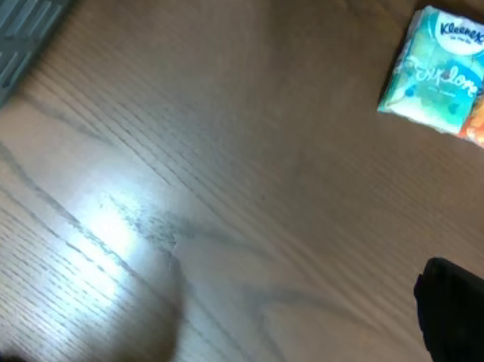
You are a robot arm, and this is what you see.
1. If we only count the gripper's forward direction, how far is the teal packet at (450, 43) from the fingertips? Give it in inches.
8.2 inches
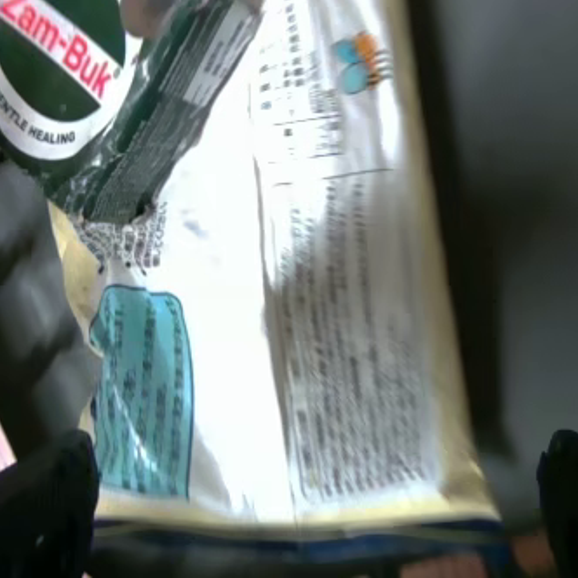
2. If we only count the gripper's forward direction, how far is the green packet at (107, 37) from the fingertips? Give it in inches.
2.5 inches
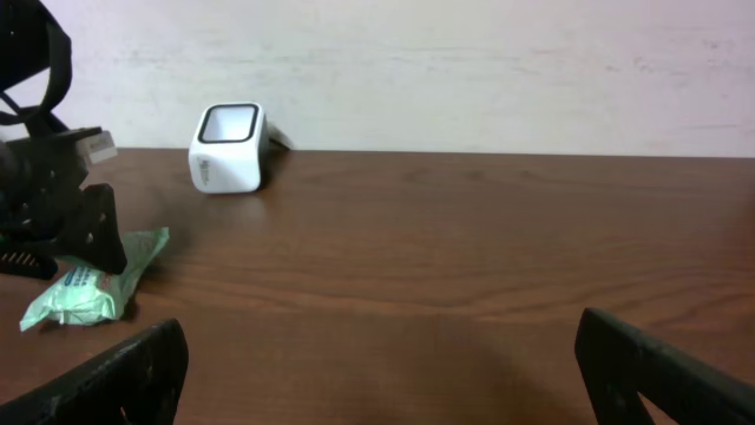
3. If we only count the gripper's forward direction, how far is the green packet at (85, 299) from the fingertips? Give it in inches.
6.7 inches
